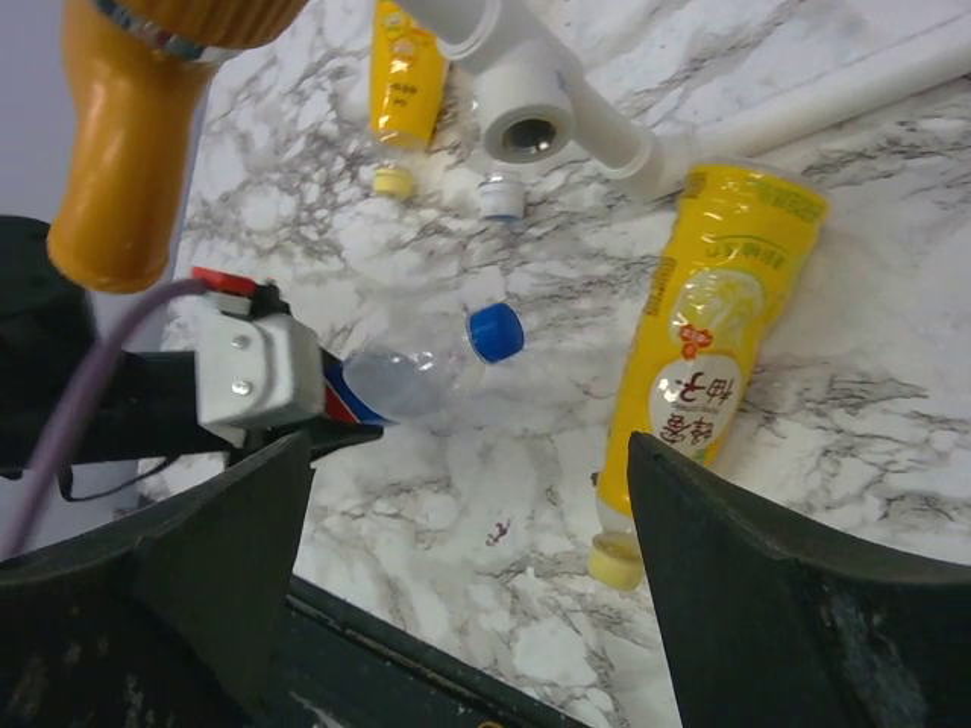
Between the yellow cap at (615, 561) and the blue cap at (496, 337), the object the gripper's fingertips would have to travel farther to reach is the yellow cap.
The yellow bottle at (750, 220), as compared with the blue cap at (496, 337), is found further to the right in the image.
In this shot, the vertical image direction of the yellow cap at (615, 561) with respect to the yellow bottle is down.
